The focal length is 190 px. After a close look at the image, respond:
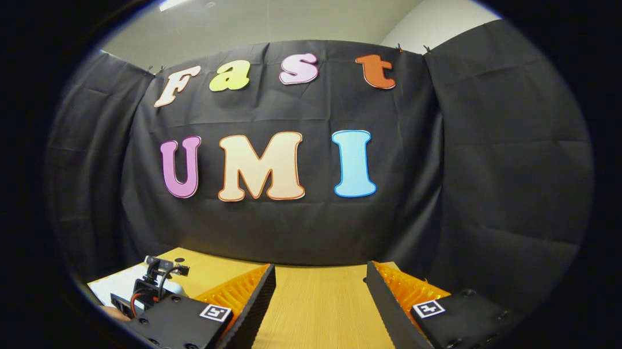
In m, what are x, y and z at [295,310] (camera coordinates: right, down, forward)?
(-0.055, 0.458, 0.399)

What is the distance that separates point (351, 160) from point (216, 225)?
65.8 cm

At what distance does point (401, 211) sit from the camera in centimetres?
70.1

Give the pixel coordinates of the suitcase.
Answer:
[116,286]

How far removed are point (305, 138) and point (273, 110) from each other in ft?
0.680

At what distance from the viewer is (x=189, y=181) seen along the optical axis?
27.26 inches

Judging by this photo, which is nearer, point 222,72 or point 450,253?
point 450,253

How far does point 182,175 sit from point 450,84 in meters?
1.352

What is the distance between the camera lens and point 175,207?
70.1 cm

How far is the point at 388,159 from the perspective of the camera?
0.705 m

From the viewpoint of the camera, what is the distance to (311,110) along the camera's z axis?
745 mm

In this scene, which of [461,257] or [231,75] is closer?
[461,257]

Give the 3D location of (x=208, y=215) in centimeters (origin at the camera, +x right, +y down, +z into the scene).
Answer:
(-46.0, 20.1, 70.1)

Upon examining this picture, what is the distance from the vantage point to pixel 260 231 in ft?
2.307

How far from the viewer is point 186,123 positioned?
0.720 metres

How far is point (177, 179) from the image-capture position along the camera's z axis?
703 millimetres

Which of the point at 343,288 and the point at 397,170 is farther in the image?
the point at 397,170

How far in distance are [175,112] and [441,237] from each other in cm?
153.5
